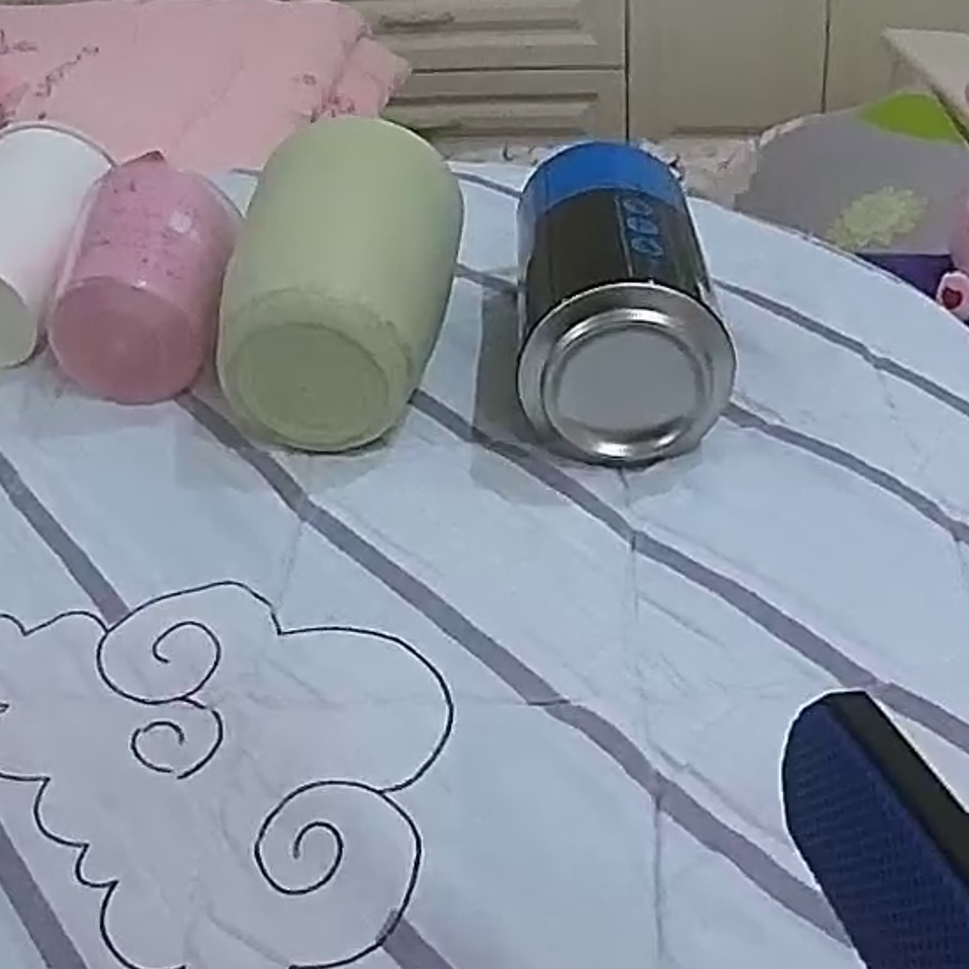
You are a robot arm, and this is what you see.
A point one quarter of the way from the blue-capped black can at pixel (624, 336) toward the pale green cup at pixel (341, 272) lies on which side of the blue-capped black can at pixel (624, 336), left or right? Left
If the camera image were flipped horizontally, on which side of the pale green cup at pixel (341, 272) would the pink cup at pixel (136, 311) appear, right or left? Right
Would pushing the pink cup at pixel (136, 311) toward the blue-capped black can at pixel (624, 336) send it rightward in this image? Yes
